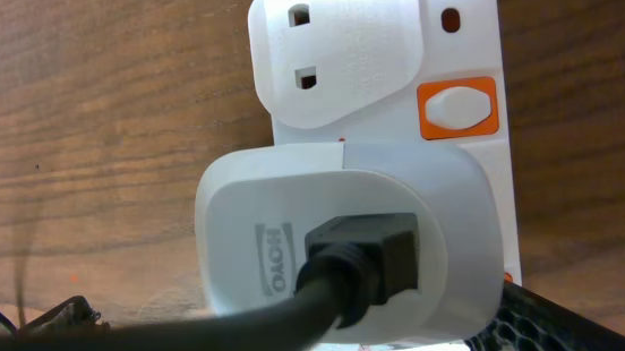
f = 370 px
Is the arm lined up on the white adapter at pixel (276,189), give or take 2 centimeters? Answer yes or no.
No.
